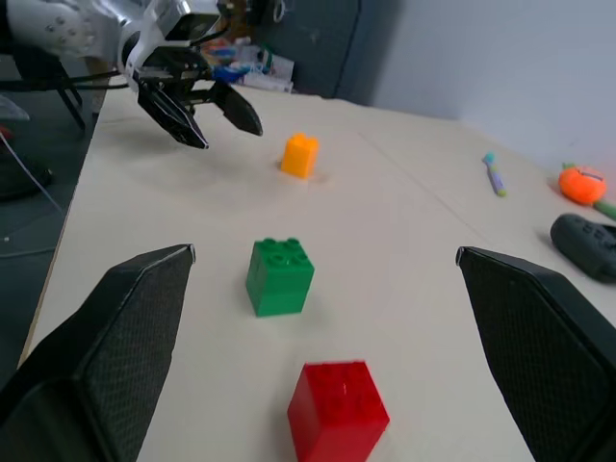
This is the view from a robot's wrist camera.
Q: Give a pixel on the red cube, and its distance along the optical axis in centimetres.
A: 338,410, 15.3 cm
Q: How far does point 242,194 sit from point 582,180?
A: 58.8 cm
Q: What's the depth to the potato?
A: no potato in this image
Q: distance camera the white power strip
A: not in the image
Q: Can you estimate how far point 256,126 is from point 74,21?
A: 18.0 cm
